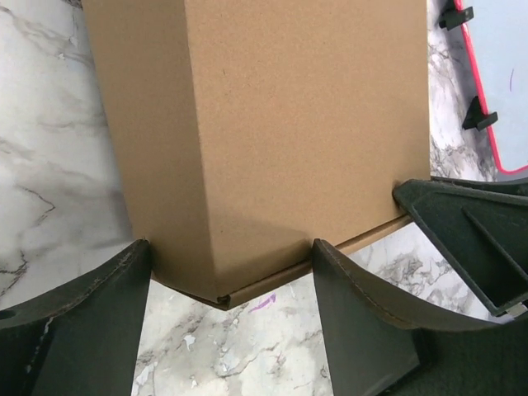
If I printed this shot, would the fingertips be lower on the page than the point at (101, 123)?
yes
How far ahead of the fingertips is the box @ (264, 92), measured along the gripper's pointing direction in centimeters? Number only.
3.1
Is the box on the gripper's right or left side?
right
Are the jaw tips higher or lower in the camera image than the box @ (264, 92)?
lower
